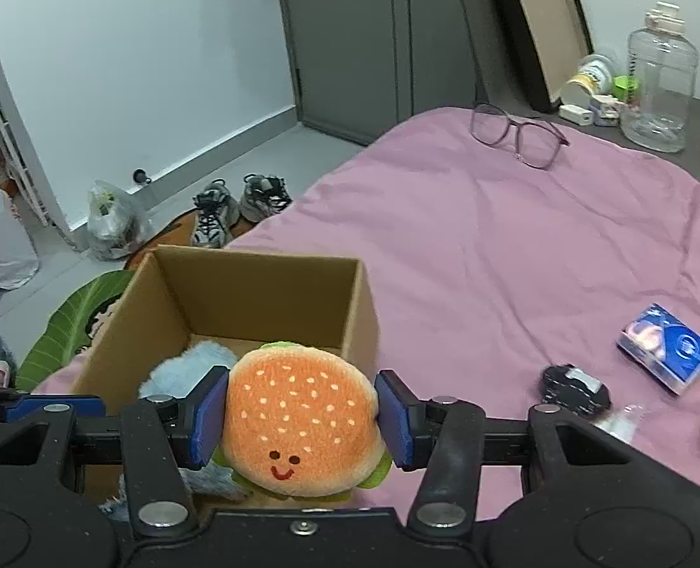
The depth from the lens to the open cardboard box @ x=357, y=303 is 10.5 inches.
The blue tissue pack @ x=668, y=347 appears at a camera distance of 11.9 inches.
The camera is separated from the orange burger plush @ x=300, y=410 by 4.7 inches.
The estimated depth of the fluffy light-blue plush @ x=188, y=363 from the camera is 10.9 inches.
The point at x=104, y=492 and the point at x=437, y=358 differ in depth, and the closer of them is the point at x=104, y=492.
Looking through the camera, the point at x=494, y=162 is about 20.6 inches away.
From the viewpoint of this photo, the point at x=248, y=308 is 13.5 inches away.
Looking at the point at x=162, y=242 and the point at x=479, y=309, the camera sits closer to the point at x=479, y=309.
